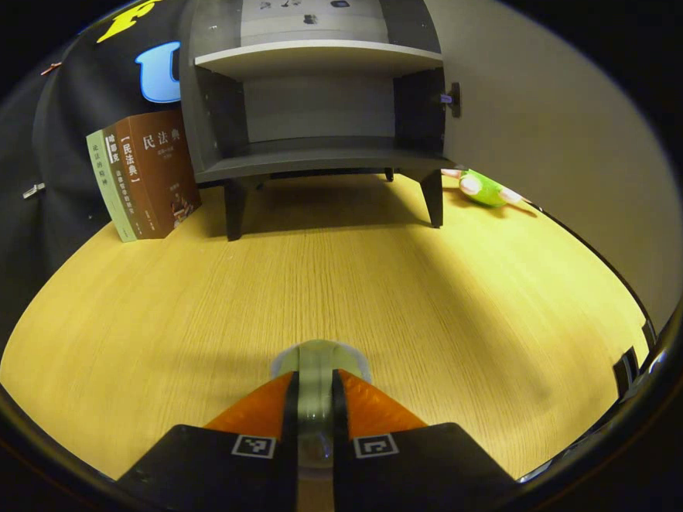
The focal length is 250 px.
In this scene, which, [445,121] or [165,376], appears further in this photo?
[445,121]

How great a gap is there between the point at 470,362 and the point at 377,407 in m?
0.152

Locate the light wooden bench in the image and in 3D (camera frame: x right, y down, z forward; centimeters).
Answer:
[146,325], at (-22.8, 9.4, 21.5)

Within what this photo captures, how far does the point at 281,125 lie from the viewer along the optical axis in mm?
475

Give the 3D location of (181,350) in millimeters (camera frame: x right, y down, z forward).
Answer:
(-159, 110, 195)

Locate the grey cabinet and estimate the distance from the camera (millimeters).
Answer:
[315,108], 462 millimeters

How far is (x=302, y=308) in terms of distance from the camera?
0.834 feet

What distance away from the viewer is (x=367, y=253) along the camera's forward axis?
13.28 inches

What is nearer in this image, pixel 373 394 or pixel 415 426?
pixel 415 426

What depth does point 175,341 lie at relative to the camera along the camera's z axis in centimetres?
20.3

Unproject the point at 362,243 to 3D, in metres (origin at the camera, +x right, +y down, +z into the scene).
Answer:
(0.031, -0.021, 0.358)

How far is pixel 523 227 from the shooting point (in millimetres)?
412

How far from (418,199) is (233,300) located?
1.368 feet

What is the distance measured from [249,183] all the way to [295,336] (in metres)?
0.264

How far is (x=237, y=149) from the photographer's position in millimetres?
408

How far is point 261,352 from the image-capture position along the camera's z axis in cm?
20.6

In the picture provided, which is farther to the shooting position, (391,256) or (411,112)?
(411,112)

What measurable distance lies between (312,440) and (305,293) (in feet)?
0.660

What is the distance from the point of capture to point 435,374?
7.29 inches
